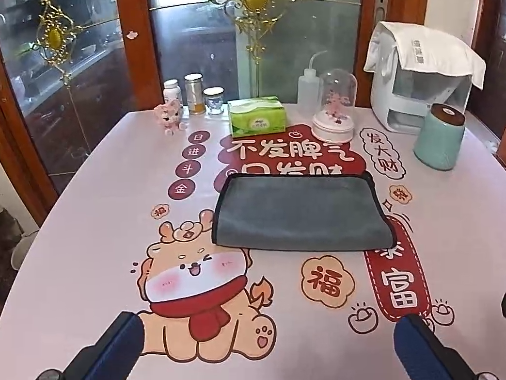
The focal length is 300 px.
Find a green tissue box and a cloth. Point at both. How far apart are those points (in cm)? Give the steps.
Green tissue box: pixel (254, 116), depth: about 66.6 cm
Cloth: pixel (437, 54), depth: about 54.1 cm
Offset across the image: about 47.0 cm
Depth offset = 66.6 - 54.1 = 12.5 cm
Total distance = sqrt(offset across the image^2 + depth offset^2) = sqrt(47.0^2 + 12.5^2) = 48.6 cm
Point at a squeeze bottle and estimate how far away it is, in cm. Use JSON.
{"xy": [308, 89], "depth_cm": 73.5}
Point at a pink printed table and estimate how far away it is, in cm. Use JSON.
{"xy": [84, 250], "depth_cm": 47.0}
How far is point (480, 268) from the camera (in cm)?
43.1
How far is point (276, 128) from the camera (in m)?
0.70
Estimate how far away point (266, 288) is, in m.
0.42
